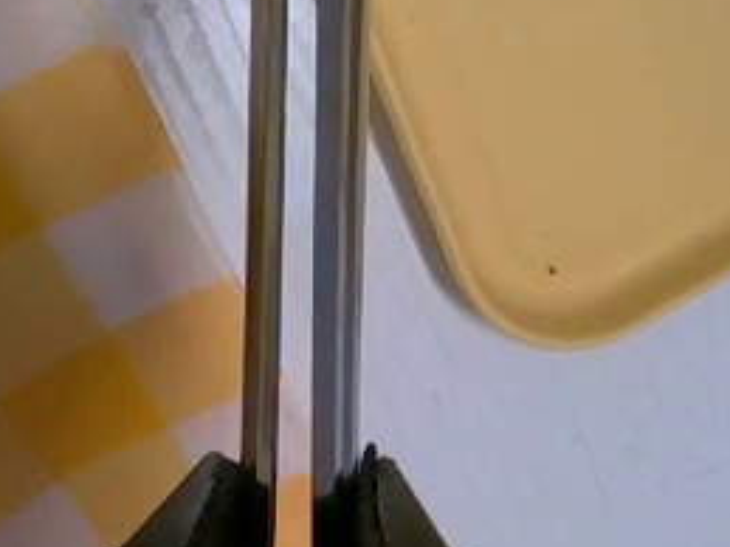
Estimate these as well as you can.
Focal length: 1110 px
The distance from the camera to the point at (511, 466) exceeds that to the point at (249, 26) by 0.06 m.
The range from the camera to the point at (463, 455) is 0.27 m.
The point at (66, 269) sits 0.21 m from the camera.
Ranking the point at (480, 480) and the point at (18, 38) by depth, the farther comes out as the point at (480, 480).
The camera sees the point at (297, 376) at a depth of 0.24 m.
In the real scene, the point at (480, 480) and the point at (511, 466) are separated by 0.01 m, point to point.
